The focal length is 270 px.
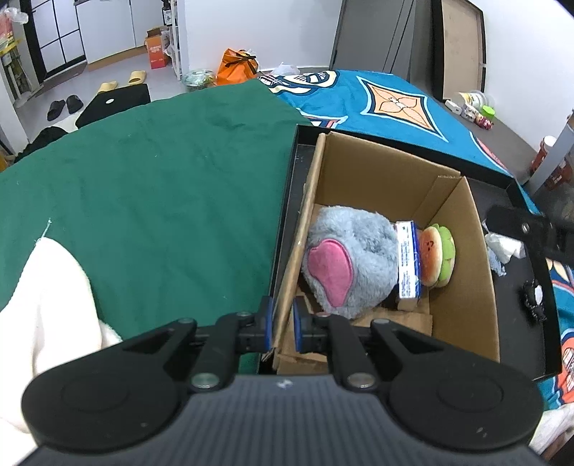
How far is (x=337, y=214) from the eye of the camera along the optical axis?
0.670 ft

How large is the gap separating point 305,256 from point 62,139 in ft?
1.693

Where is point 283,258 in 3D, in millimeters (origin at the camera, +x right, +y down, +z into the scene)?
(1, 20, 261)

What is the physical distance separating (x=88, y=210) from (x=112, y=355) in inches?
12.68

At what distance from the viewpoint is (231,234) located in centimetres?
28.8

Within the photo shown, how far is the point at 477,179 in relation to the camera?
37.2 cm

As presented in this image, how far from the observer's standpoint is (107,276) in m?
0.248

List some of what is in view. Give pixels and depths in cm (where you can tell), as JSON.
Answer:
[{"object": "burger plush", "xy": [436, 256], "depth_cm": 21.0}, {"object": "cardboard box", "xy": [380, 172], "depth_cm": 25.0}, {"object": "black tray", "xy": [538, 344]}, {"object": "white towel", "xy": [47, 301]}, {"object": "blue tissue pack", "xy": [407, 262], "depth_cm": 20.9}]

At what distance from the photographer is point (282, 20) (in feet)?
3.661

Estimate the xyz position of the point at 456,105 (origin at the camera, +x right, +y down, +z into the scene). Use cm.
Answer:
(52.9, -40.4, 60.9)

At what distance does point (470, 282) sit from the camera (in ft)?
0.600

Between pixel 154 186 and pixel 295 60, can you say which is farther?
pixel 295 60

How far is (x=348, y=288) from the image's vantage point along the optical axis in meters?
0.189

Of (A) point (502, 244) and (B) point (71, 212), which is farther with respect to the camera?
(B) point (71, 212)

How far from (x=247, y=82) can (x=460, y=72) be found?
727 millimetres

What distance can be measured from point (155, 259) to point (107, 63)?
2.578m

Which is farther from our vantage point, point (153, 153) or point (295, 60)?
point (295, 60)

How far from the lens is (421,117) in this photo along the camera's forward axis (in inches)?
18.84
